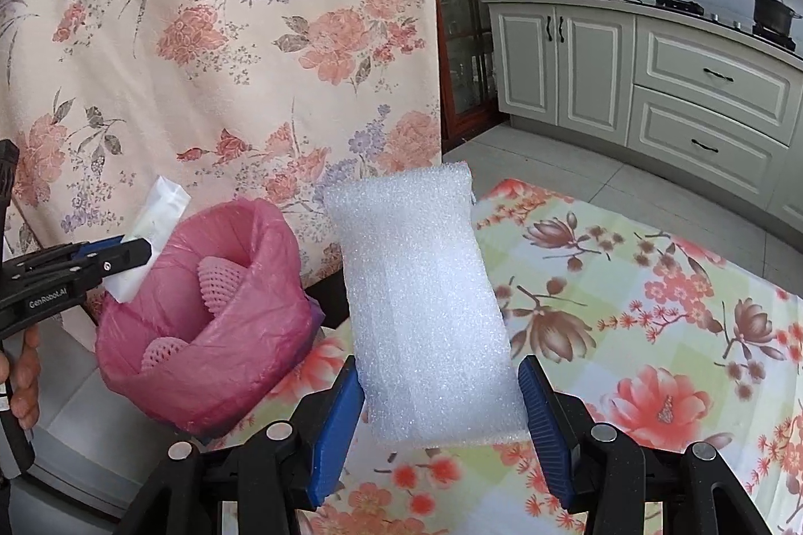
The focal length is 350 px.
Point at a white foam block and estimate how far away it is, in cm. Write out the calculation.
Pixel: (431, 345)
Endpoints: (352, 327), (495, 298)
Size in pixels = √((495 - 352)² + (327 - 298)²) = 146 px
Actual size ≈ 5.0 cm
Distance = focal length · actual size / size in pixels = 350 · 5.0 / 146 = 12.0 cm
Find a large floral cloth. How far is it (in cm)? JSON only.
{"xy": [675, 345], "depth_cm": 22.8}
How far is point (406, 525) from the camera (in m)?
0.18
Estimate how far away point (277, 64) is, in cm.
34.5
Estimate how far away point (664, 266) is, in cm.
28.1
